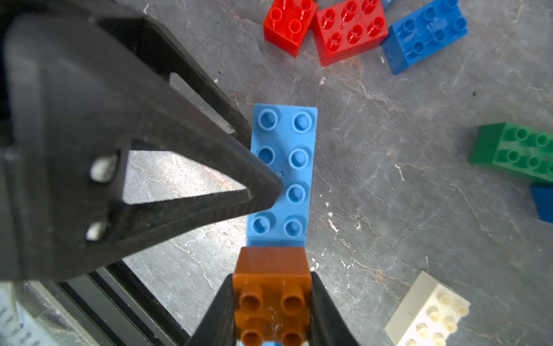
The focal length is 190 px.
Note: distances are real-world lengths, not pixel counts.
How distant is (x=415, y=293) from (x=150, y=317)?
25.0cm

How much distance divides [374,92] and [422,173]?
0.079 metres

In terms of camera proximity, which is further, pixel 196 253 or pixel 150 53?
pixel 196 253

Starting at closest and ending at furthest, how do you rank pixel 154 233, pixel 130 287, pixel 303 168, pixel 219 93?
1. pixel 154 233
2. pixel 303 168
3. pixel 219 93
4. pixel 130 287

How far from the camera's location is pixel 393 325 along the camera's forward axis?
178mm

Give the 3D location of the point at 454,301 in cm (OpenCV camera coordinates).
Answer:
(15.2, 9.9, 16.0)

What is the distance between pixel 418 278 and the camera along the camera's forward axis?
0.178 metres

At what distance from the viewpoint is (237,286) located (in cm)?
7.9

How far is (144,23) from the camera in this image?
3.59 inches

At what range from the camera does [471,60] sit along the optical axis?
16.2cm

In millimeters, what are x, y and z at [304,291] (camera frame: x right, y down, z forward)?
(13, 45, 78)

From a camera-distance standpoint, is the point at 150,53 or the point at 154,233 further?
the point at 150,53

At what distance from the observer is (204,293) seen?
0.186m

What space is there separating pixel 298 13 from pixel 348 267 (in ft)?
0.669

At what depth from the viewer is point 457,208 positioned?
0.569 feet

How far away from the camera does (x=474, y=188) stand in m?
0.171

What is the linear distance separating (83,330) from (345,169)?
28.9 cm

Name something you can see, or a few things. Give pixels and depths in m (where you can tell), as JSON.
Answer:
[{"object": "large red brick", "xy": [350, 29], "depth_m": 0.147}, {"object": "small red brick", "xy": [288, 23], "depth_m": 0.146}, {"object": "green brick", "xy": [514, 150]}, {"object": "light blue brick", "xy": [284, 140], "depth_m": 0.092}, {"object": "white brick", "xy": [428, 315], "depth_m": 0.159}, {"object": "brown brick", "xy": [271, 263], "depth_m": 0.085}]
